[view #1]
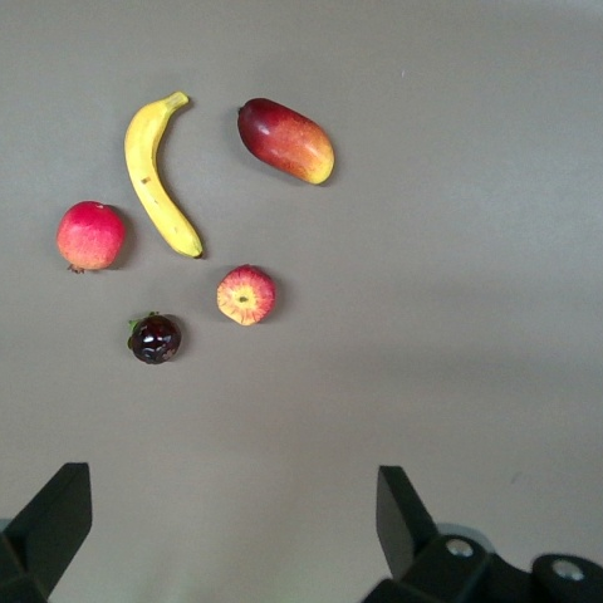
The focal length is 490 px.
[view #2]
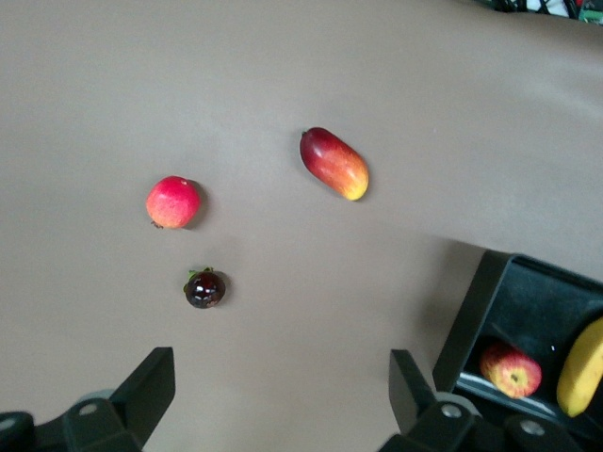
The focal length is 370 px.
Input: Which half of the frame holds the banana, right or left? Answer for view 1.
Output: left
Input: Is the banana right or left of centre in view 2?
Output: right
